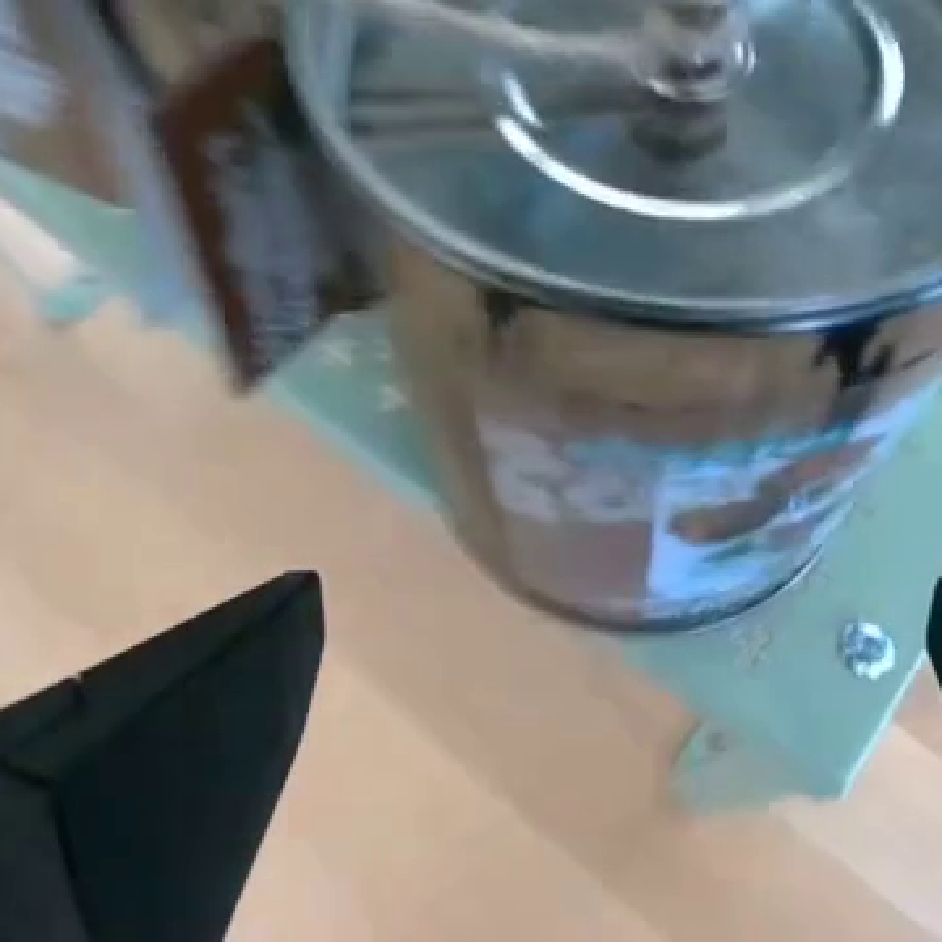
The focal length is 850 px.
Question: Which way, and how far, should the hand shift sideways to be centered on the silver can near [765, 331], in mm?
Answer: right: 7

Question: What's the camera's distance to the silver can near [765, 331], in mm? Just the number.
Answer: 71

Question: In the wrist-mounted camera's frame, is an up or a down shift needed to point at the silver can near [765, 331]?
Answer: up

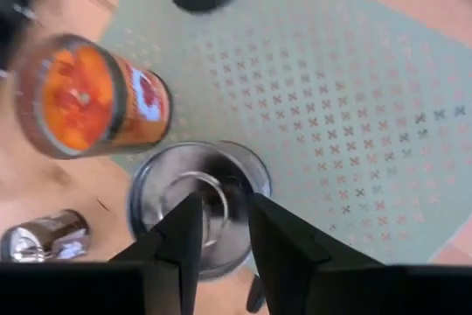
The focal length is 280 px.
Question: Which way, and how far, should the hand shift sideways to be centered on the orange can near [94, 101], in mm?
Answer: left: 81

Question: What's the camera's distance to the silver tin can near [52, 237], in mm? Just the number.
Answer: 365

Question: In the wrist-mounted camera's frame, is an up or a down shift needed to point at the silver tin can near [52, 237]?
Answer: down

